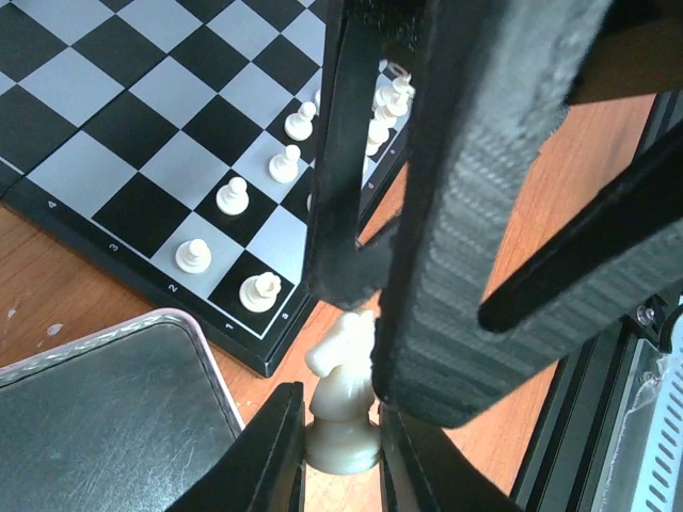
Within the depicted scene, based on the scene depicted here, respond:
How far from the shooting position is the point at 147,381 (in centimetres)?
18.9

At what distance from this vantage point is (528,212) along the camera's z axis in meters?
0.324

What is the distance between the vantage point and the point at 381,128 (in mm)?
259

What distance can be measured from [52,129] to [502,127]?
215 millimetres

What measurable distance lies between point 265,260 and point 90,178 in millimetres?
89

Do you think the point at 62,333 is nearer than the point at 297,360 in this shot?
Yes

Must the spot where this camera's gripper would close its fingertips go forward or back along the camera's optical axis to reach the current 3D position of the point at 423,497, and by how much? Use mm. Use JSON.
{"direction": "back", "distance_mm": 38}

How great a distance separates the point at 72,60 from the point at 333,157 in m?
0.186

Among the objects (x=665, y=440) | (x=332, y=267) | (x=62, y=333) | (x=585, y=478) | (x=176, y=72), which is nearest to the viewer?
(x=332, y=267)

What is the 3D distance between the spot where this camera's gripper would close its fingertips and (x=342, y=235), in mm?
40

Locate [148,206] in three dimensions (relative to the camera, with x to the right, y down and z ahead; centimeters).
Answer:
(-9.0, -2.4, 19.8)

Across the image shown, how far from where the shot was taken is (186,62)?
0.225 meters

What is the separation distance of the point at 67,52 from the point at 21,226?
8.8cm

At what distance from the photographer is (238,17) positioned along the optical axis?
0.808 ft

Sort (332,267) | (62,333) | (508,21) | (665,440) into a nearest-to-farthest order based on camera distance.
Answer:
1. (508,21)
2. (332,267)
3. (62,333)
4. (665,440)

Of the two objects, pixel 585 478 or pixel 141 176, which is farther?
pixel 585 478

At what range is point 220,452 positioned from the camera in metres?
0.193

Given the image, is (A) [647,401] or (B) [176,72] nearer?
(B) [176,72]

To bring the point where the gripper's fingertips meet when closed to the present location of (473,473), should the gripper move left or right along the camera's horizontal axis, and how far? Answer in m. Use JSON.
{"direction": "right", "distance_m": 0.017}

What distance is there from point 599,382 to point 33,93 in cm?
39.0

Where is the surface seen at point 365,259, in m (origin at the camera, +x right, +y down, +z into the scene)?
(0.006, 0.001, 0.098)

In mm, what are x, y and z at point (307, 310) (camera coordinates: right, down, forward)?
(-15, 28, 215)

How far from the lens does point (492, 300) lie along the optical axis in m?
0.058

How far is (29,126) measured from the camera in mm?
187

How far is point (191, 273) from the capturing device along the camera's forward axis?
0.647 ft

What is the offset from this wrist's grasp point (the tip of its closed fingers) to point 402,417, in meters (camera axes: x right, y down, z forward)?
(0.010, -0.006, -0.020)

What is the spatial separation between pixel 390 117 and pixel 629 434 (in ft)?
0.936
